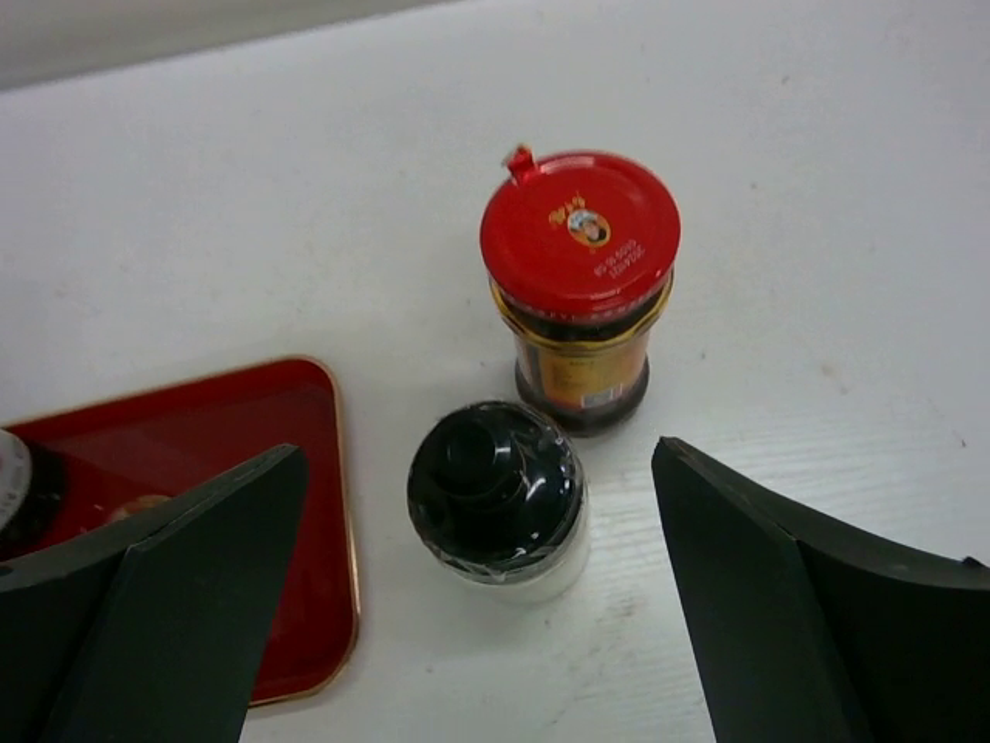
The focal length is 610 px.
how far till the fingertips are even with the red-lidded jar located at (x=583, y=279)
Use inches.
approx. 2.5 in
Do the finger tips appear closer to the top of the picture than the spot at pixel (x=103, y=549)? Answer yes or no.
yes
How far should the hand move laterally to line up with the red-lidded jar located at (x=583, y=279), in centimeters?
3.2 cm to the right
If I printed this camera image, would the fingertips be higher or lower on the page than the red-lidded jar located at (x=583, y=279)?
lower
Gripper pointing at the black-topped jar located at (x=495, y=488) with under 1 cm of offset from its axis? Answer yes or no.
no
